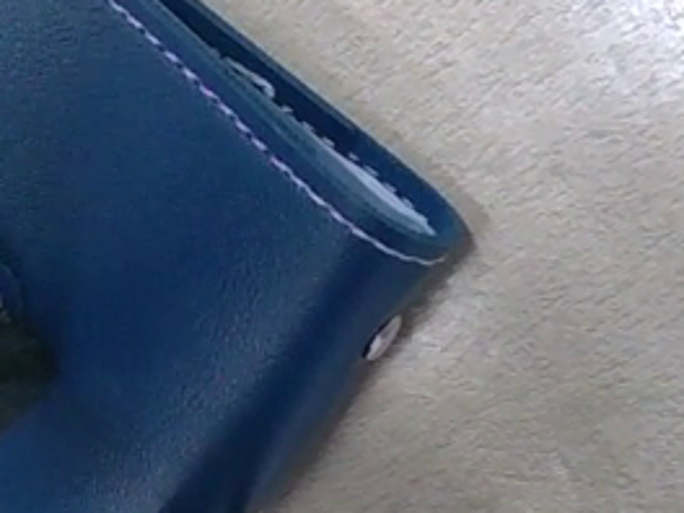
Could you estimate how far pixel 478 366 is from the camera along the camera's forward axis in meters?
0.135

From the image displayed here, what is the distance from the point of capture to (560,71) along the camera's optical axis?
0.123 m

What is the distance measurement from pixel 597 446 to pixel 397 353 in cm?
2.6

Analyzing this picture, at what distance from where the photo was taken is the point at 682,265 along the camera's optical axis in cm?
12.2

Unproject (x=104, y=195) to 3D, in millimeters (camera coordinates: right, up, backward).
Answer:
(-30, 7, -139)

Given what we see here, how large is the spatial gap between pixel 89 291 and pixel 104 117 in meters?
0.022

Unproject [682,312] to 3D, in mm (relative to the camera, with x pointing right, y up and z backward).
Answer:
(36, -6, -123)

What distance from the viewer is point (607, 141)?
12.2cm

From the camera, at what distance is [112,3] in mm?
133

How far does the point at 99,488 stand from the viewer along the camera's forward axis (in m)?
0.147

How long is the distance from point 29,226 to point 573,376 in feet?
0.234

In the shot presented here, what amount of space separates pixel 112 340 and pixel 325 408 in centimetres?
2.9

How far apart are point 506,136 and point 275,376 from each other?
38 millimetres

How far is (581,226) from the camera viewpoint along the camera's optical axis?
4.95 inches

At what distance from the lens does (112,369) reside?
0.468ft

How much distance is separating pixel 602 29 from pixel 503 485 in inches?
2.14

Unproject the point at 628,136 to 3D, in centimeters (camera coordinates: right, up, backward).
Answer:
(3.0, 1.2, -12.2)

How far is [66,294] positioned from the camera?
0.472 ft
